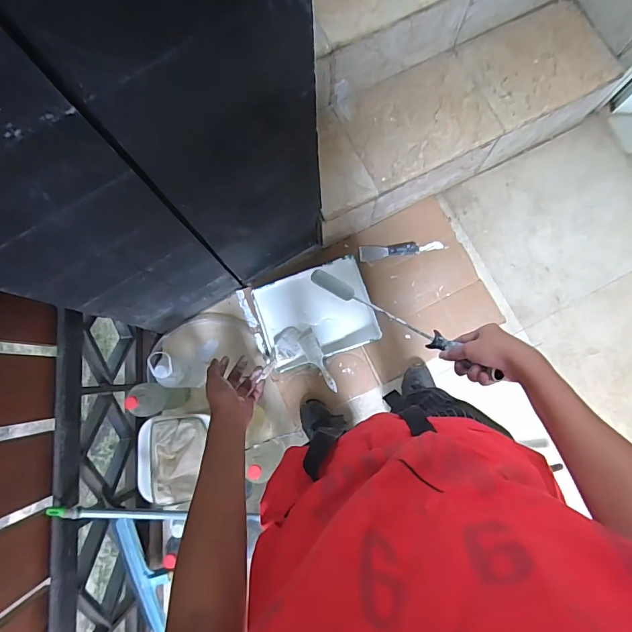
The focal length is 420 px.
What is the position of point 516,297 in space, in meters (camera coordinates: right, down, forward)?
(0.642, -0.059, 1.355)

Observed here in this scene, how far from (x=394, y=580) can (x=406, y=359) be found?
109.2 centimetres

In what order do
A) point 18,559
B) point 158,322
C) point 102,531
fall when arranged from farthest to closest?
point 158,322 > point 102,531 > point 18,559

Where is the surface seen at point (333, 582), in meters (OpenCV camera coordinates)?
(0.010, 0.160, 0.253)

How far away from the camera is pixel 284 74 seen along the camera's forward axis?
60.8cm

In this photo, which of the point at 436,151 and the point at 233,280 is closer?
the point at 436,151

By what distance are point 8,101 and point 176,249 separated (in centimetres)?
49.8

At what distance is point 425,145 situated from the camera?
3.855 feet

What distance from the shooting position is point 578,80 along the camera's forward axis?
46.62 inches

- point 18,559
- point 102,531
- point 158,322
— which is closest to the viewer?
point 18,559

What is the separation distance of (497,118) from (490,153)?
137 mm

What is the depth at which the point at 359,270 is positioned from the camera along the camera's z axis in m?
1.330

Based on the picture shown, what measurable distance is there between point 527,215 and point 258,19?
1.187 meters

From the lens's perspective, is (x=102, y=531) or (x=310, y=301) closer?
(x=102, y=531)

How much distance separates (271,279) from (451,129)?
701 millimetres

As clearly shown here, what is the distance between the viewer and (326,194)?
115.4 centimetres

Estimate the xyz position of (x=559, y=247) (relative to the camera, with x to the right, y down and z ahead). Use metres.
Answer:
(0.799, -0.225, 1.385)

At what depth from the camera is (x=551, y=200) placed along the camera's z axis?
1403 millimetres

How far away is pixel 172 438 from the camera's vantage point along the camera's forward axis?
3.588 feet

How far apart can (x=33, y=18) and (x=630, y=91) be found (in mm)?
1606

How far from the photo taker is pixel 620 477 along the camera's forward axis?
37.2cm

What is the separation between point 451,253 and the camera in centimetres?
137.7

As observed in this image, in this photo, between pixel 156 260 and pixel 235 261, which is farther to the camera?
pixel 235 261
